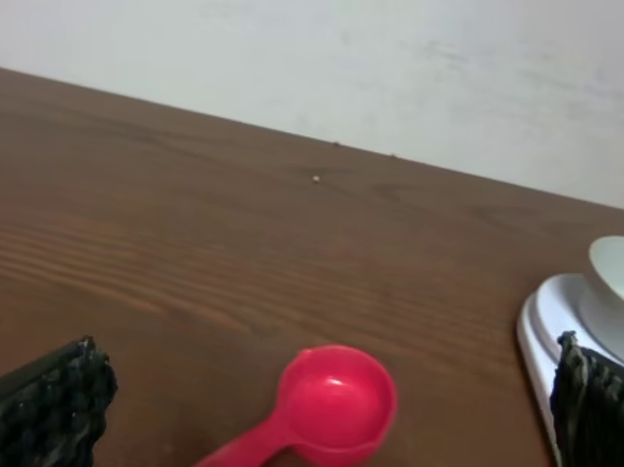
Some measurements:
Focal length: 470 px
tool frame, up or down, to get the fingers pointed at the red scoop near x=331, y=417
down

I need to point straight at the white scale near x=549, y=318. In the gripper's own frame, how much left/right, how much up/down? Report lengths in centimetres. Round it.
right by 15 centimetres and down by 15 centimetres

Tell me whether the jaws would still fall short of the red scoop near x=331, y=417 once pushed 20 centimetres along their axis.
no

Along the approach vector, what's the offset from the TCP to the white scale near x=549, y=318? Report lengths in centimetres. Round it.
20 centimetres

